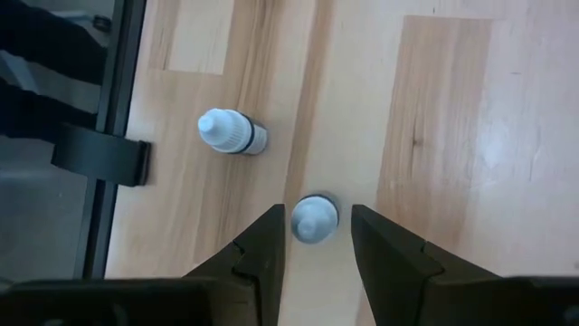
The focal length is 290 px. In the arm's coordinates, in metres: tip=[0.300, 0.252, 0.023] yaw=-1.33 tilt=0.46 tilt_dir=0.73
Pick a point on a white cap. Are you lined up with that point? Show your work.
White cap: at (314, 214)
Spot straight below the gripper: (318, 215)
Offset right in the image ≈ -0.001 m
Offset up in the image ≈ 0.000 m
Image right, in the arm's axes = (cos(yaw), sin(yaw)) = (cos(-1.33), sin(-1.33)) = (0.238, -0.971)
Image up, in the arm's axes = (-sin(yaw), cos(yaw)) = (0.971, 0.238)
Move = offset right × image right + offset up × image up = -0.001 × (0.238, -0.971) + 0.000 × (0.971, 0.238) = (0.000, 0.001) m
New position = tip + move = (0.300, 0.252) + (0.000, 0.001) = (0.300, 0.253) m
Length of the move = √(0.000² + 0.001²) = 0.001 m
Lined up (within 0.02 m)? 0.001 < 0.02, so yes
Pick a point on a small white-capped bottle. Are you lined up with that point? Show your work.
Small white-capped bottle: at (232, 132)
Spot straight below the gripper: (318, 215)
Offset right in the image ≈ -0.034 m
Offset up in the image ≈ 0.031 m
Image right, in the arm's axes = (cos(yaw), sin(yaw)) = (cos(-1.33), sin(-1.33)) = (0.238, -0.971)
Image up, in the arm's axes = (-sin(yaw), cos(yaw)) = (0.971, 0.238)
Move = offset right × image right + offset up × image up = -0.034 × (0.238, -0.971) + 0.031 × (0.971, 0.238) = (0.022, 0.040) m
New position = tip + move = (0.300, 0.252) + (0.022, 0.040) = (0.322, 0.292) m
Length of the move = √(0.022² + 0.040²) = 0.046 m
Lined up (within 0.02 m)? 0.046 ≥ 0.02, so no
